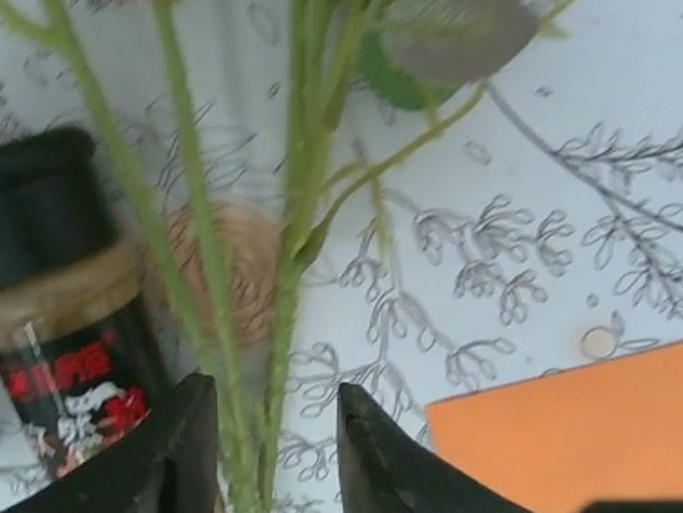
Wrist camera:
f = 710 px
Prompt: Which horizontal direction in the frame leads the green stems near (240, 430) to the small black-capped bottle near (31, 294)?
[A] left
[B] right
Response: [A]

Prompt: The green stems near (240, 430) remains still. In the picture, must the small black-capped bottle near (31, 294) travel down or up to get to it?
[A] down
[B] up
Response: [A]

